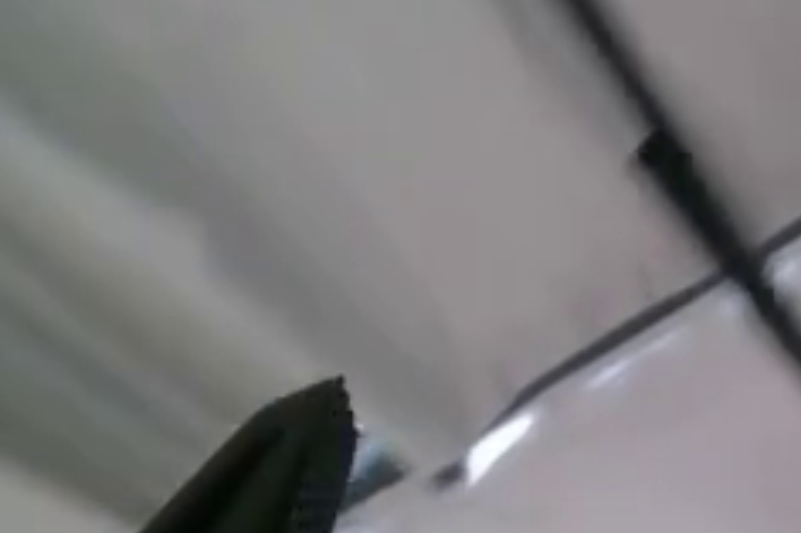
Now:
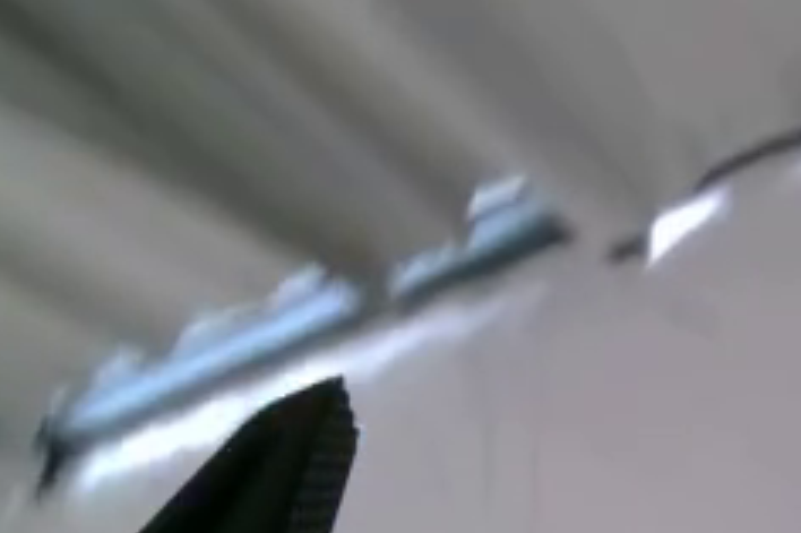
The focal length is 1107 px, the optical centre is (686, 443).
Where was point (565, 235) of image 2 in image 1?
[396, 477]
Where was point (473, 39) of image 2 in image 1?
[296, 293]
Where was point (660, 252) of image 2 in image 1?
[478, 475]
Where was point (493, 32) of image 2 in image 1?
[313, 287]
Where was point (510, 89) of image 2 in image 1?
[332, 336]
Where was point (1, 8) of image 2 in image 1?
out of view
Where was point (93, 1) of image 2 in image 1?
out of view
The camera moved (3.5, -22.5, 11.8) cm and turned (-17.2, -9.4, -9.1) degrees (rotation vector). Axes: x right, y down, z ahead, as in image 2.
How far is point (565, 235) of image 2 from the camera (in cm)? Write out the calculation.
Same point in image 1: (396, 477)
Lens distortion: small
Without the rotation = (396, 477) rotated by (17.2, 9.4, 9.1) degrees = (601, 109)
Disparity in y = 109 - 235 = -126 px
Pixels from centre = 109 - 443 = -334 px
Depth = (focal length × move down - pixels from centre × move ahead) / disparity = (1107 × (-22.5) - (-334) × 11.8) / (-126) = (-24907.5 - (-3941.2)) / (-126) = -20966.3 / (-126) = 166.4 cm
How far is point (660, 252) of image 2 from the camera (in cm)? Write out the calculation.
Same point in image 1: (478, 475)
Lens distortion: small
Without the rotation = (478, 475) rotated by (17.2, 9.4, 9.1) degrees = (683, 118)
Disparity in y = 118 - 252 = -134 px
Pixels from centre = 118 - 443 = -325 px
Depth = (focal length × move down - pixels from centre × move ahead) / disparity = (1107 × (-22.5) - (-325) × 11.8) / (-134) = (-24907.5 - (-3835)) / (-134) = -21072.5 / (-134) = 157.3 cm
